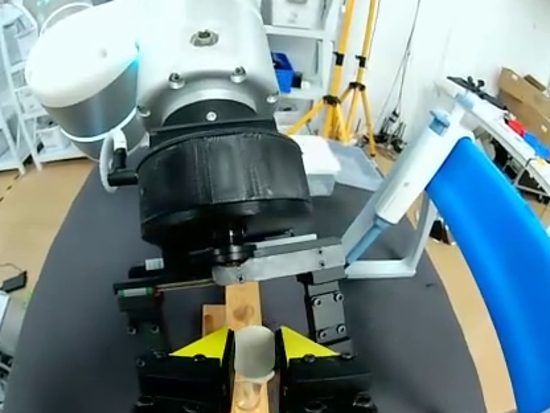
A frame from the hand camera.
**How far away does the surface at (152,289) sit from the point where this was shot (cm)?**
around 13.8cm

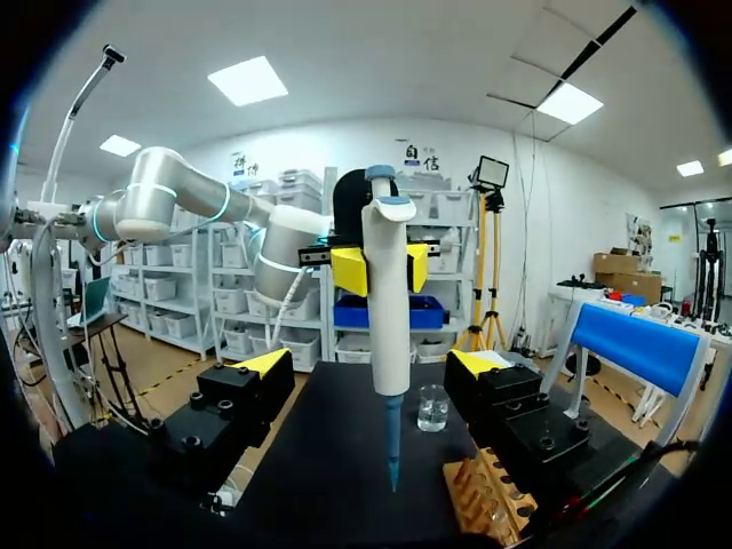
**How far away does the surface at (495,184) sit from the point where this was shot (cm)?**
around 158.2cm

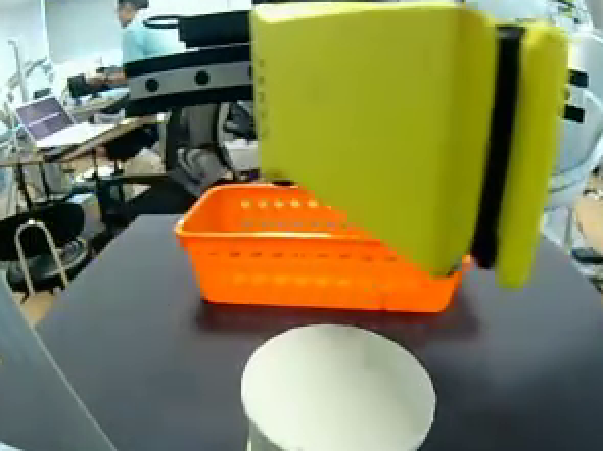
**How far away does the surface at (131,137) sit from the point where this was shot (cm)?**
around 236.1cm

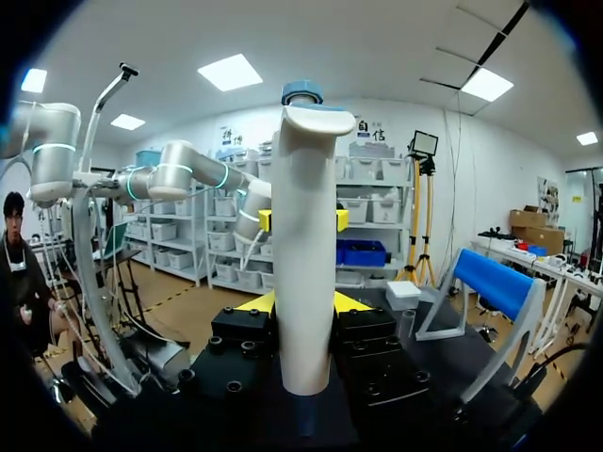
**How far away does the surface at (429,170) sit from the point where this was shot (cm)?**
around 177.0cm

